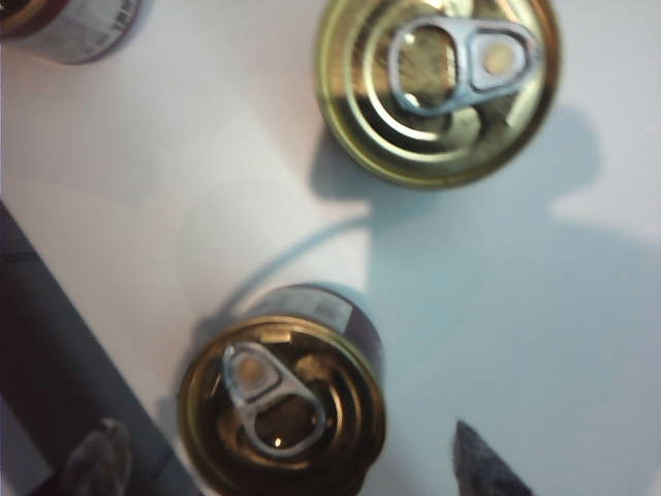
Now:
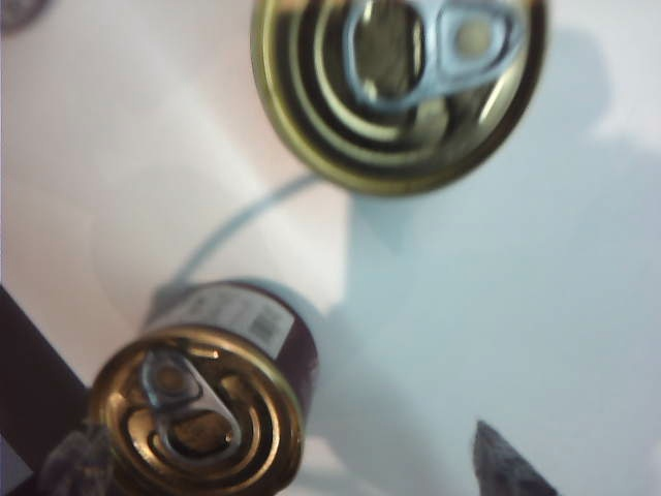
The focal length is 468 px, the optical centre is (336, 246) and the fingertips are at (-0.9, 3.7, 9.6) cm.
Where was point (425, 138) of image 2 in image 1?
[460, 141]
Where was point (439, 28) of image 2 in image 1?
[470, 49]
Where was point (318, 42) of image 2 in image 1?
[367, 61]
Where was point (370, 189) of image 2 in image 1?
[412, 183]
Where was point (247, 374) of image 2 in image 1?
[321, 352]
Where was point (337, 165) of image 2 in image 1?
[382, 164]
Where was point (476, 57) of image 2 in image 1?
[503, 72]
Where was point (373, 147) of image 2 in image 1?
[414, 148]
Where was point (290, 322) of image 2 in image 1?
[349, 309]
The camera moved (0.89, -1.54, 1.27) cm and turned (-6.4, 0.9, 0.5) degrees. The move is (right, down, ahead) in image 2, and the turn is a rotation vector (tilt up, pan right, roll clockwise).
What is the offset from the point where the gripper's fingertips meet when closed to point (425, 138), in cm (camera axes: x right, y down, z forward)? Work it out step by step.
Match in image 1: (460, 141)
Lens distortion: small
Without the rotation = (460, 141) rotated by (6.4, -0.9, -0.5) degrees = (455, 84)
Disparity in y = 84 - 138 = -54 px
Pixels from centre = 84 - 246 = -162 px
Depth = (focal length * move down - pixels from centre * move ahead) / disparity = (468 * (-1.54) - (-162) * 1.27) / (-54) = (-720.72 - (-205.74)) / (-54) = -514.98 / (-54) = 9.5 cm
Right of the camera = (x - centre x) * depth / focal length = (425 - 336) * 9.5 / 468 = 1.8 cm
Down from the camera = (y - centre y) * depth / focal length = (138 - 246) * 9.5 / 468 = -2.2 cm
From the fingertips = (right, down, depth) - fingertips = (1.8, -2.2, 9.5) - (-0.9, 3.7, 9.6) = (2.7, -5.9, -0.1) cm
Between the fingers? no
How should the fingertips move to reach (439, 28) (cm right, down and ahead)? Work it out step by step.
Match in image 1: (470, 49)
Lens distortion: small
Without the rotation = (470, 49) rotated by (6.4, -0.9, -0.5) degrees = (467, -16)
Disparity in y = -16 - 28 = -44 px
Pixels from centre = -16 - 246 = -262 px
Depth = (focal length * move down - pixels from centre * move ahead) / disparity = (468 * (-1.54) - (-262) * 1.27) / (-44) = (-720.72 - (-332.74)) / (-44) = -387.98 / (-44) = 8.8 cm
Right of the camera = (x - centre x) * depth / focal length = (439 - 336) * 8.8 / 468 = 1.9 cm
Down from the camera = (y - centre y) * depth / focal length = (28 - 246) * 8.8 / 468 = -4.1 cm
From the fingertips = (right, down, depth) - fingertips = (1.9, -4.1, 8.8) - (-0.9, 3.7, 9.6) = (2.8, -7.8, -0.8) cm
Between the fingers? no
